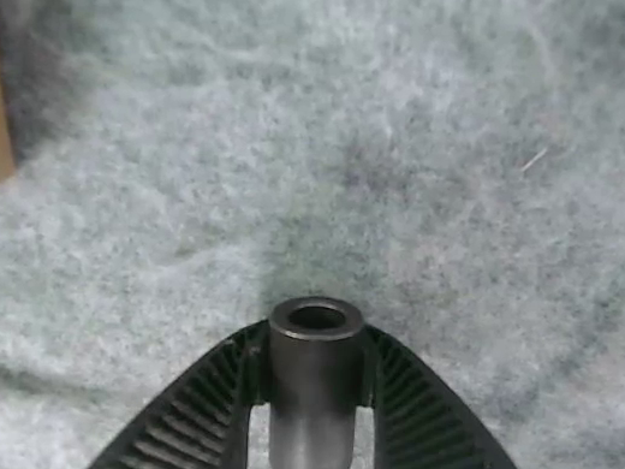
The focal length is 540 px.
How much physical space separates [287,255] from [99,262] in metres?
0.041

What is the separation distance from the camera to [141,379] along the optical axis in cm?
13.1

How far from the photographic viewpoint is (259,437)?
0.133m

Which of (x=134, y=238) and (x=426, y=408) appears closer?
(x=426, y=408)

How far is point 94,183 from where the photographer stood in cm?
11.6

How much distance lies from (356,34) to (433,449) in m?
0.075

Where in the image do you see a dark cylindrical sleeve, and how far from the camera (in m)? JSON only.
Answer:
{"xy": [315, 401], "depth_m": 0.106}

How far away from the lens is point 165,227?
11.8 cm

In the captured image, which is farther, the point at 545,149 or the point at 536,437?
the point at 536,437

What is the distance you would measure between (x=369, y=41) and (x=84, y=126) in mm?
59

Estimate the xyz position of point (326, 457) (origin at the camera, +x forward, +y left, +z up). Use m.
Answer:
(0.111, -0.003, -0.046)

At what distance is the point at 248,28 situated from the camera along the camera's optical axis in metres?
0.103

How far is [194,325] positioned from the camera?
0.411ft

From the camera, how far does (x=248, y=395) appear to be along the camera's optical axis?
0.345 feet

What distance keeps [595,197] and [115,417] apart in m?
0.121

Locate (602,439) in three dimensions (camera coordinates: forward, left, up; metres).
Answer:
(0.124, -0.069, -0.049)

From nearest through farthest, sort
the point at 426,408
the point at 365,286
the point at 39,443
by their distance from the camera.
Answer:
1. the point at 426,408
2. the point at 365,286
3. the point at 39,443

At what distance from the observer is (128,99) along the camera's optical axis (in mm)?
110
